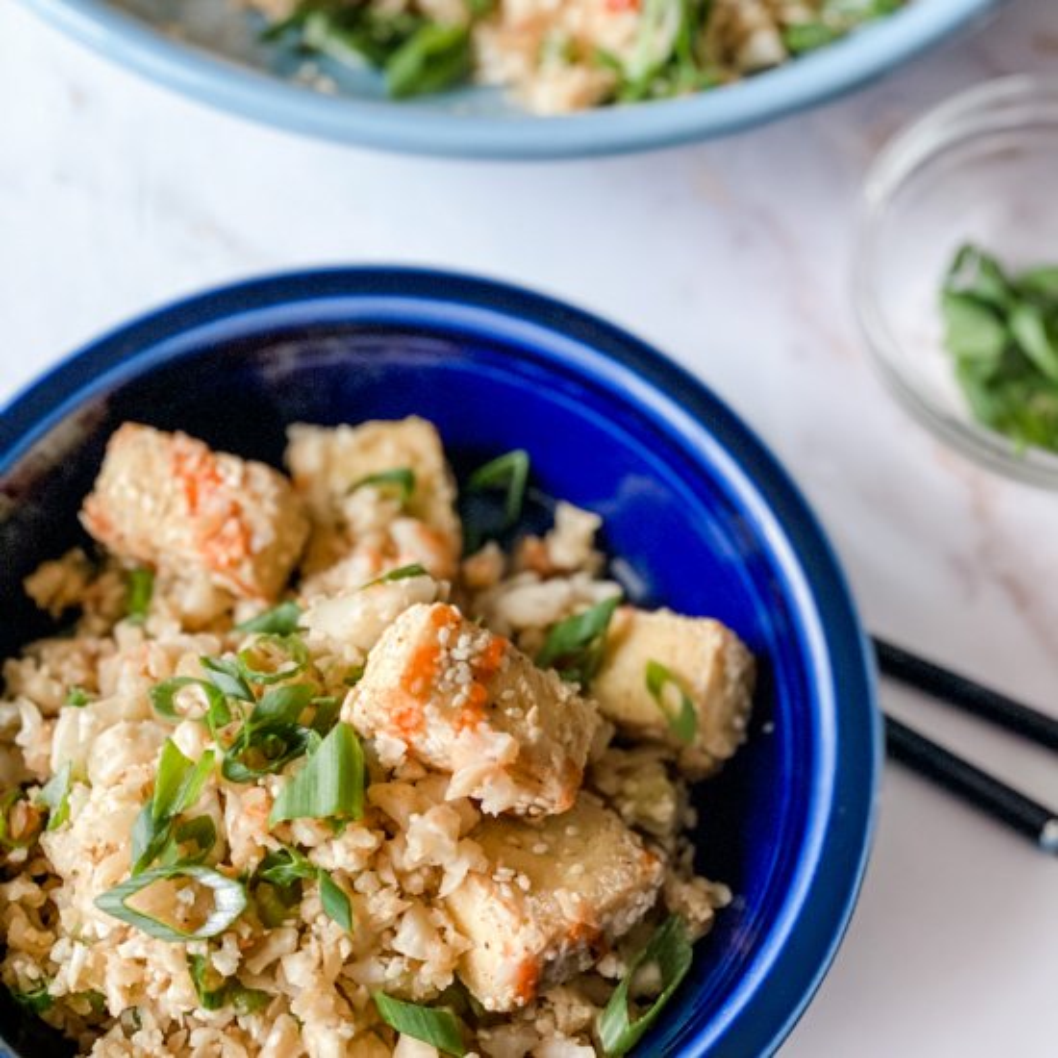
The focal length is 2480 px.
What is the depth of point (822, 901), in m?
0.414
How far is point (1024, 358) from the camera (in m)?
0.527
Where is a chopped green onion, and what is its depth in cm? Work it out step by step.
Pixel: (166, 930)
Edge pixels: (97, 903), (245, 901)
Apparent size = sqrt((245 - 97)**2 + (903 - 901)**2) = 148 px
Actual size ~ 2.3 cm
Distance from the camera = focal length * actual size / apparent size = 2480 * 2.3 / 148 = 38.5 cm
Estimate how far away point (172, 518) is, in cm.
44.6
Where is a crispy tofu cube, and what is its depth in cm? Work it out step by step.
Pixel: (476, 712)
Edge pixels: (374, 649), (581, 778)
Apparent size = sqrt((581 - 374)**2 + (778 - 649)**2) = 244 px
Actual size ~ 3.9 cm
Distance from the camera = focal length * actual size / apparent size = 2480 * 3.9 / 244 = 39.6 cm
